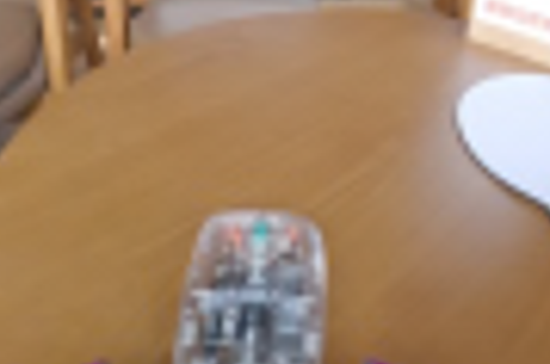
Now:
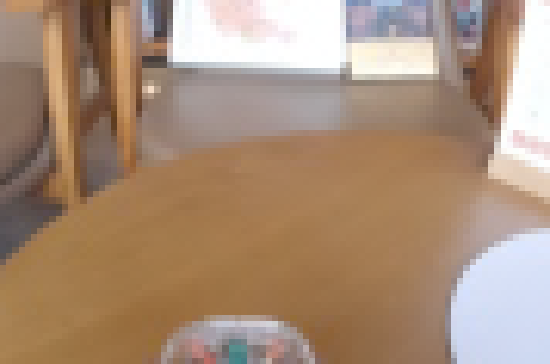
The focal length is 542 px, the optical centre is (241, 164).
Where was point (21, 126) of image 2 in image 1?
[16, 45]
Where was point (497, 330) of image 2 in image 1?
[500, 133]
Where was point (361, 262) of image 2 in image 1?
[371, 90]
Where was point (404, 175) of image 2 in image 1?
[395, 37]
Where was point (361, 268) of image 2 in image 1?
[372, 94]
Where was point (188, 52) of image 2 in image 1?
out of view
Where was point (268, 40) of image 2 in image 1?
out of view
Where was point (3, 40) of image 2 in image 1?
out of view
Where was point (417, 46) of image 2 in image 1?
out of view
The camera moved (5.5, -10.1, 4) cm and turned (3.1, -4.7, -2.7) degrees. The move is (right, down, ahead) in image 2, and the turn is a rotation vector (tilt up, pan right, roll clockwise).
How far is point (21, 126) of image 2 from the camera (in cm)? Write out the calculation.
Same point in image 1: (16, 45)
Lens distortion: too large to triangulate
Depth by eye ~ 78.9 cm
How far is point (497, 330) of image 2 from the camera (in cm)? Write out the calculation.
Same point in image 1: (500, 133)
Lens distortion: too large to triangulate
Depth by eye ~ 31.1 cm
